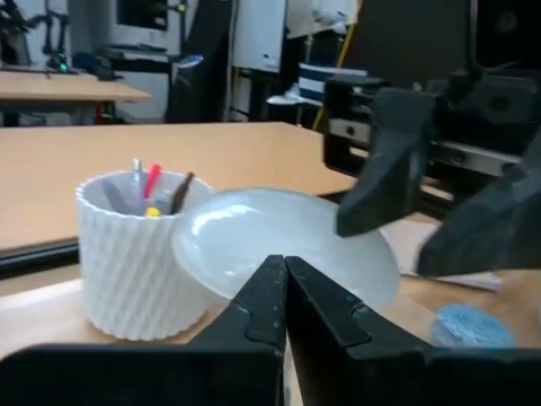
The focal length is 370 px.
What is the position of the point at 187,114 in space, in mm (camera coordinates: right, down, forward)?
(-441, -469, 1910)

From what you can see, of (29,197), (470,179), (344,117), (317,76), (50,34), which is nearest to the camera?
(470,179)

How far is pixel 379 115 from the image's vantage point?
0.571 ft

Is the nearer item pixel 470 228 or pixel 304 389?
pixel 304 389

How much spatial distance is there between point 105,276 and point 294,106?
8.794 ft

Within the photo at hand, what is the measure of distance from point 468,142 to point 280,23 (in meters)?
4.103

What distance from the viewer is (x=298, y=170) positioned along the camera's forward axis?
90.5cm

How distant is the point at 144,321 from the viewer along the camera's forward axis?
293 millimetres

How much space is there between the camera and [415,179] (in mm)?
170

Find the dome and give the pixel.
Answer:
[272,241]

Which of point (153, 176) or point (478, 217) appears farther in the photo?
point (153, 176)

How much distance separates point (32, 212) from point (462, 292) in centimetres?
59.4

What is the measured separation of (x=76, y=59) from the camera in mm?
3233

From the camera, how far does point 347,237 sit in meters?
0.139

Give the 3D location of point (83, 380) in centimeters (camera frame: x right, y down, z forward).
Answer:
(-1.8, 1.7, 3.3)

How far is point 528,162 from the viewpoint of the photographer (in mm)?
131

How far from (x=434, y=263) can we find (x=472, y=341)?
0.255 m

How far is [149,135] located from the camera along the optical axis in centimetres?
106.9
